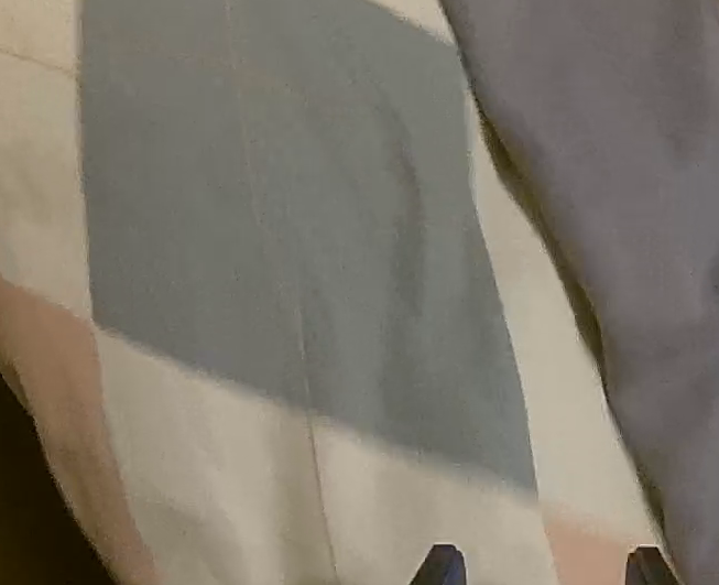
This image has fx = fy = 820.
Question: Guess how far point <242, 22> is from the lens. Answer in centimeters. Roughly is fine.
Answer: 23 centimeters

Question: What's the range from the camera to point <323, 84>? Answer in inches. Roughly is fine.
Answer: 9 inches

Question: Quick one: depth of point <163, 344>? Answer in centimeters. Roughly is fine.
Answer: 22 centimeters

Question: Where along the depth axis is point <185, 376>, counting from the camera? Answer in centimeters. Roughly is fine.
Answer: 22 centimeters

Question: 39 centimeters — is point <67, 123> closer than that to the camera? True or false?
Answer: True

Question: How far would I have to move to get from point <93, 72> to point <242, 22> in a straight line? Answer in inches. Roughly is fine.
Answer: 2 inches

